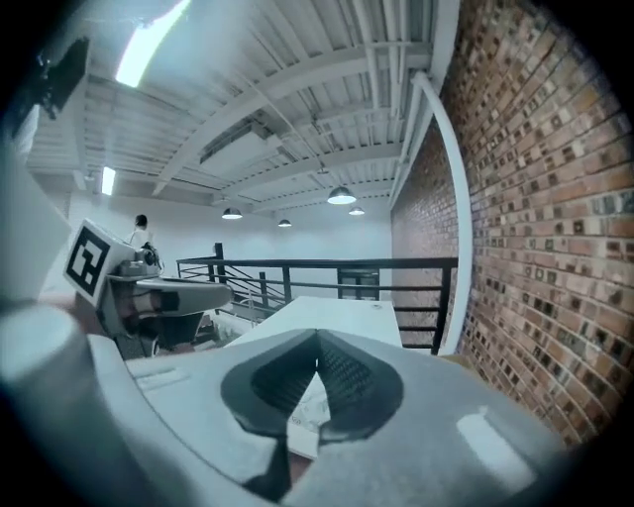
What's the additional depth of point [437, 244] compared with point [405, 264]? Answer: 45 cm
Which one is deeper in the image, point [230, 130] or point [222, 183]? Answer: point [222, 183]
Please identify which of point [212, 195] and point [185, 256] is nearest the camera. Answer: point [185, 256]
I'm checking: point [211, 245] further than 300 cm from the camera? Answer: yes
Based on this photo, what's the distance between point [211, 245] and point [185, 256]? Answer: 94 cm
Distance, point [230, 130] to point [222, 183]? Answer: 246 cm
